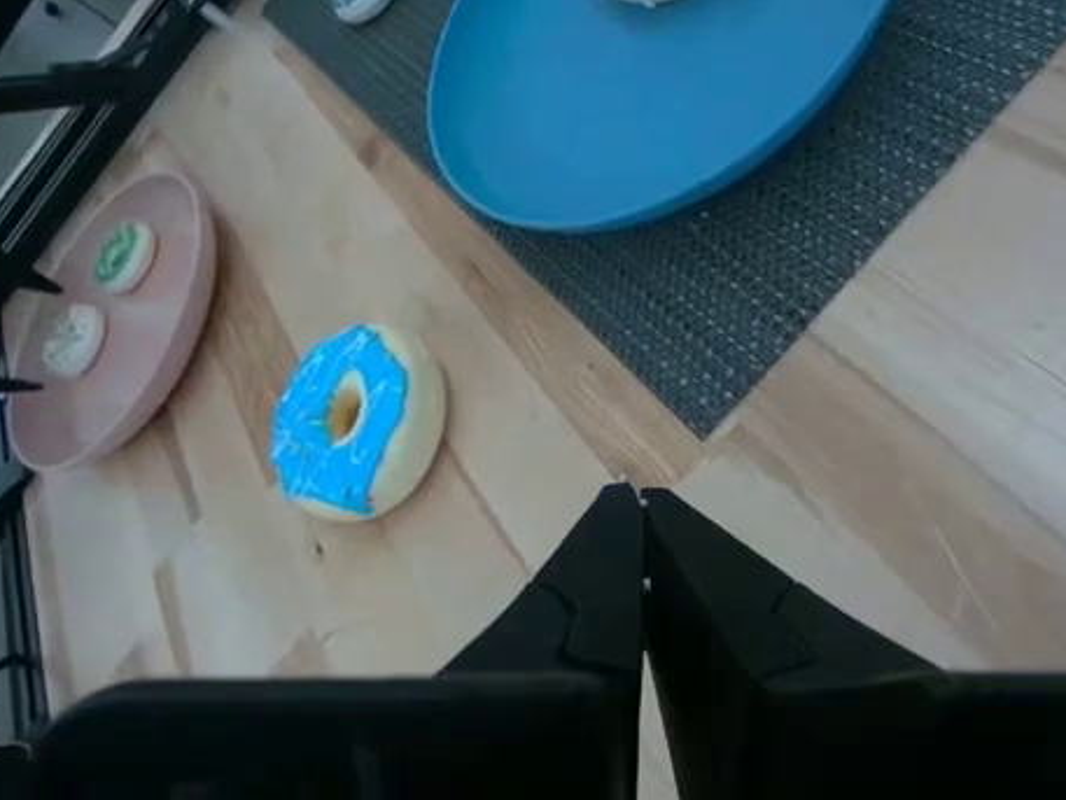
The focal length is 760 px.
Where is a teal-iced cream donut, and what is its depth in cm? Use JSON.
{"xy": [358, 423], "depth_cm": 29.3}
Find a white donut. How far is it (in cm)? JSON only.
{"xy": [78, 334], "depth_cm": 47.9}
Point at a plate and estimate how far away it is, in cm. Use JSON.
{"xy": [612, 103], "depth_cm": 30.7}
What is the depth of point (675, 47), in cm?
29.9
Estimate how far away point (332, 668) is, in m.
0.298
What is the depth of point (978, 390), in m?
0.205
